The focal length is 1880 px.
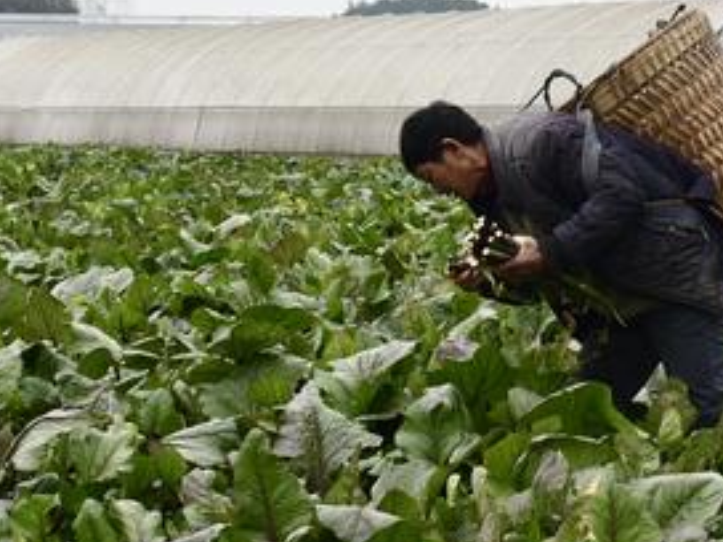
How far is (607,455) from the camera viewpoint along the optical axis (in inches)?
119

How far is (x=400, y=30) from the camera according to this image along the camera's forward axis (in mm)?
35413

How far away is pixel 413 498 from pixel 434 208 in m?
8.51

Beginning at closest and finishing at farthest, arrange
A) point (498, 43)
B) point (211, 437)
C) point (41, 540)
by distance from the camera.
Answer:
point (41, 540) < point (211, 437) < point (498, 43)

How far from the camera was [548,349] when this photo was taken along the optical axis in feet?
15.6

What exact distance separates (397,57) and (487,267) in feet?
95.1

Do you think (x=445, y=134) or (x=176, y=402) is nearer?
(x=176, y=402)

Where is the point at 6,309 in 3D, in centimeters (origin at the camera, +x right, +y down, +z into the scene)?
(-85, 9, 454)

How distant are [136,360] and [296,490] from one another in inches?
63.1

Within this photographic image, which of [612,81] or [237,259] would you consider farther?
[237,259]

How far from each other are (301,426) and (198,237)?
17.0 ft

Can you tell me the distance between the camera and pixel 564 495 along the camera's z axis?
2754mm

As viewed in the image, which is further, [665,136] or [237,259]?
[237,259]

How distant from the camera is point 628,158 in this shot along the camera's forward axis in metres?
4.92

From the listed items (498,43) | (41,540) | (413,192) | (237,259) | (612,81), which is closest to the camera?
(41,540)

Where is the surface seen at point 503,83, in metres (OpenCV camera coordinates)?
(2.31, -3.05, 30.47)

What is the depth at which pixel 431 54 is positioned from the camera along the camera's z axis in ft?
108

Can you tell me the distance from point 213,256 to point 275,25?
112 feet

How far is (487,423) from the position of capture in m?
3.52

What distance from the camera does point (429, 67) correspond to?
3246cm

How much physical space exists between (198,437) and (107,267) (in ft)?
11.6

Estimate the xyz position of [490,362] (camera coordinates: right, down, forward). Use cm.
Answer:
(25, 18, 361)

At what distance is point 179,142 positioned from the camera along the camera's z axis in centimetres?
3732
